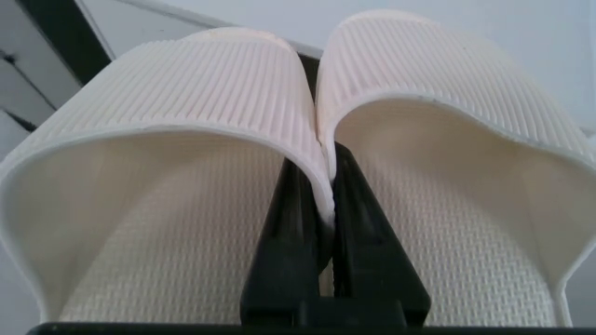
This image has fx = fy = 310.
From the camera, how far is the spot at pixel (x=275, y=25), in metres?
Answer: 0.32 m from the camera.
